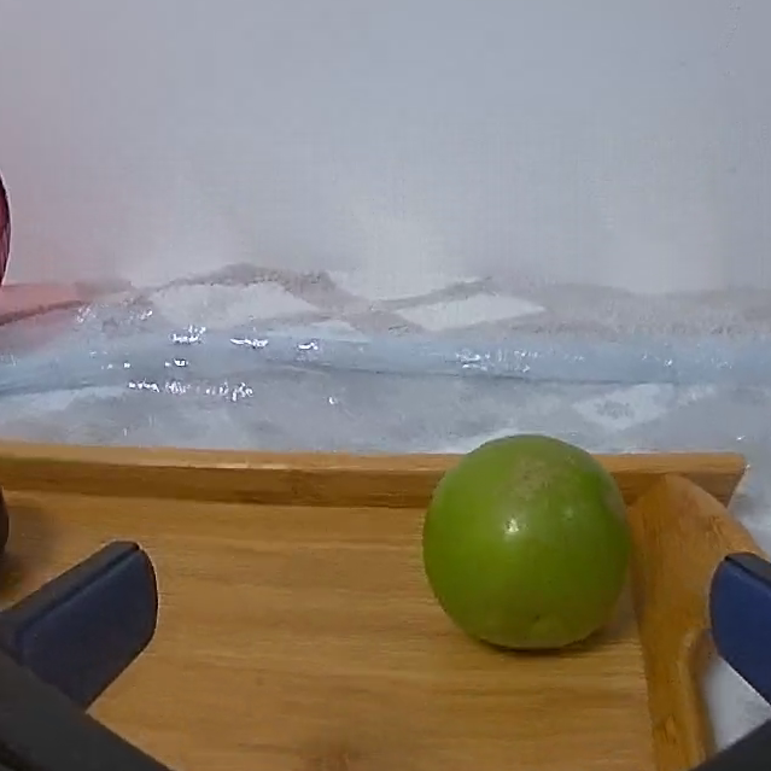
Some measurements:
1. Hit the green fruit at pixel (523, 549) from its right side, as seen in the image: would it move toward the picture's middle?
(a) no
(b) yes
(b)
2. Suppose a sheet of paper hides the photo's left half. Would most of the green fruit at pixel (523, 549) be hidden?
(a) yes
(b) no
(b)
